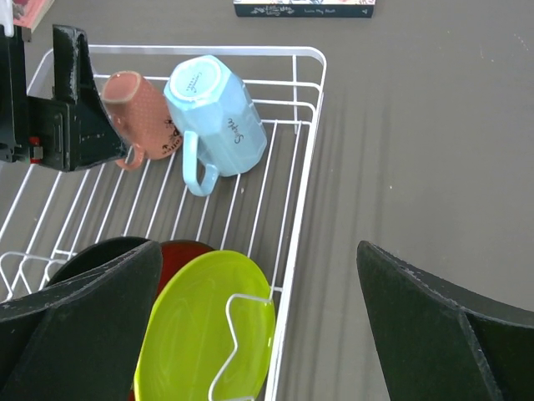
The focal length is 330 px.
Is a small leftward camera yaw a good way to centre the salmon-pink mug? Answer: yes
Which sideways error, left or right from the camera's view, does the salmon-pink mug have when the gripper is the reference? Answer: left
